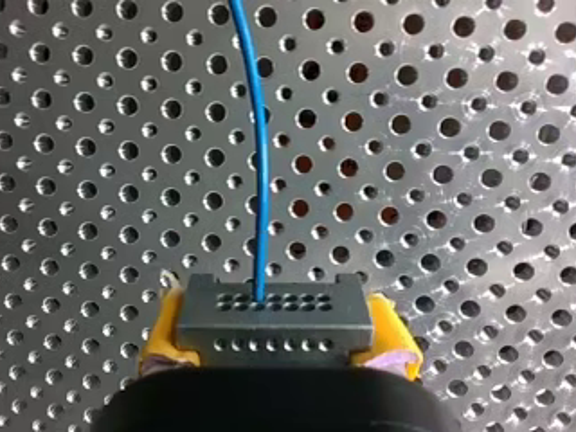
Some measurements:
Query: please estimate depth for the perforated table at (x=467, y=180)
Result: 23.9 centimeters
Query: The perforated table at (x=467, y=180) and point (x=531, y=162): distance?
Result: 2.7 centimeters
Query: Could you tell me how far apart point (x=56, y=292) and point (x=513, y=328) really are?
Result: 21.9 centimeters
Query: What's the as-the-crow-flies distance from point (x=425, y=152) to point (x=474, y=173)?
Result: 2.2 centimeters
